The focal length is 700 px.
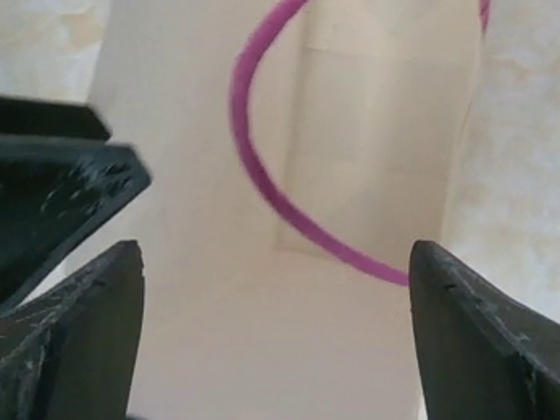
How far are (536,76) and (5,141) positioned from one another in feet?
1.20

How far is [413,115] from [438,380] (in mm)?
351

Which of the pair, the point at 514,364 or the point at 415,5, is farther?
the point at 415,5

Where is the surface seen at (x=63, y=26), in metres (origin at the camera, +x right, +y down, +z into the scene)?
(-0.156, -0.133, 0.499)

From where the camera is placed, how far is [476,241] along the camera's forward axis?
457 mm

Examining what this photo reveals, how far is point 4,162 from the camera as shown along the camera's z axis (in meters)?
0.16

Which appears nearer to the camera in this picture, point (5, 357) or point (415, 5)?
point (5, 357)

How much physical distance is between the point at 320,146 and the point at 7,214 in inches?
12.80

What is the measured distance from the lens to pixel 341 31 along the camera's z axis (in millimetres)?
459

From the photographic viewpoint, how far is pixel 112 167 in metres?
0.17

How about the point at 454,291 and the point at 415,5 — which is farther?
the point at 415,5

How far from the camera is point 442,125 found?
0.45 meters

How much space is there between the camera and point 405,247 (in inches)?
18.39

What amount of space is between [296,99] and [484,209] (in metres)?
0.14

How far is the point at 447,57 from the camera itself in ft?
1.47

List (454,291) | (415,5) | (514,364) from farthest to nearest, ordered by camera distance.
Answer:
(415,5), (454,291), (514,364)

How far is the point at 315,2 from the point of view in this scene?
460 mm

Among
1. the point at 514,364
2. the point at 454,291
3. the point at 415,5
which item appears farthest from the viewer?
the point at 415,5

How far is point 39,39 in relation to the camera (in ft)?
1.65

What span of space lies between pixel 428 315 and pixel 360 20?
35.8cm

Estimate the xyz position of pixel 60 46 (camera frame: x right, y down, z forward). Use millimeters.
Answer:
(-159, -119, 501)

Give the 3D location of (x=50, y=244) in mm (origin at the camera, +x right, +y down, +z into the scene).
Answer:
(-55, 8, 170)

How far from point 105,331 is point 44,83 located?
43.0cm
